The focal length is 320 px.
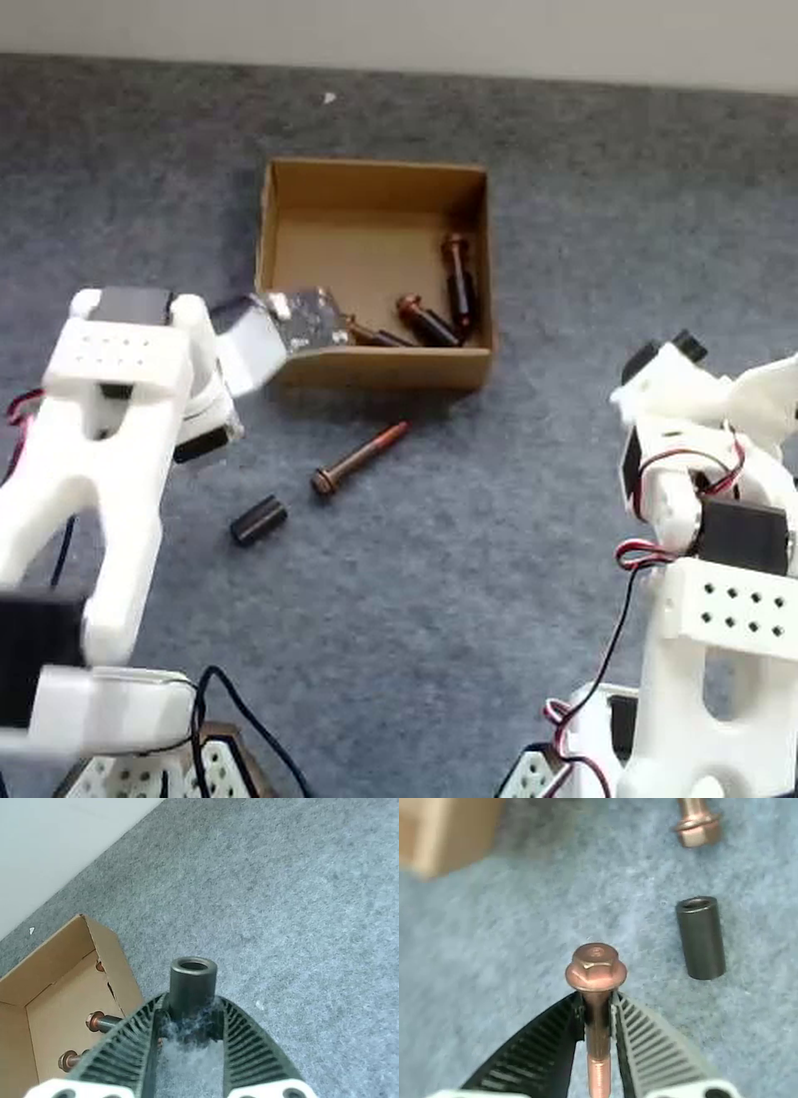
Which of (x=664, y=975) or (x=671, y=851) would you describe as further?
(x=664, y=975)

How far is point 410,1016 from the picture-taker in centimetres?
18.5

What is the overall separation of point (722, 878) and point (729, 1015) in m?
0.07

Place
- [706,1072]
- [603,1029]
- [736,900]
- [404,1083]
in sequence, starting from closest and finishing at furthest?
[706,1072], [603,1029], [736,900], [404,1083]

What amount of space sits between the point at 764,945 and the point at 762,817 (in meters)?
0.06

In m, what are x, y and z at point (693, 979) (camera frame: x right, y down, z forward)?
(0.044, 0.014, 0.149)

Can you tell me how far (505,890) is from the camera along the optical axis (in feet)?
0.49

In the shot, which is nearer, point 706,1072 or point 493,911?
point 706,1072

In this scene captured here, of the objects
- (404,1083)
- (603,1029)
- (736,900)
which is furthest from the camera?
(404,1083)

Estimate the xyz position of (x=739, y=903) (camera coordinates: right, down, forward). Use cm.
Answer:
(6.4, -2.0, 14.4)

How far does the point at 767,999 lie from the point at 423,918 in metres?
0.18

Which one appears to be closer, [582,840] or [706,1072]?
[706,1072]

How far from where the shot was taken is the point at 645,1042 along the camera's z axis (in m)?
0.10

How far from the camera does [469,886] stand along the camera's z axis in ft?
0.49

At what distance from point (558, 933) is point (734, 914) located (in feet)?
0.27

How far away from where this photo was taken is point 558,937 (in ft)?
0.52

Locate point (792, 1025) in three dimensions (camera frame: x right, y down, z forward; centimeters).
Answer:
(10.4, 4.2, 17.0)

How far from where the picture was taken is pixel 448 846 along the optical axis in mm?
97

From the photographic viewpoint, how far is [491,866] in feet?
0.47

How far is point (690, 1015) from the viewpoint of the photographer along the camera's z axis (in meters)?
0.17

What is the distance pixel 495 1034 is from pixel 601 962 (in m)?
0.11

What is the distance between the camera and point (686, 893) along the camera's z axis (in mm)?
144

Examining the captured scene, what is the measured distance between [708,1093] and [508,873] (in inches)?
4.61
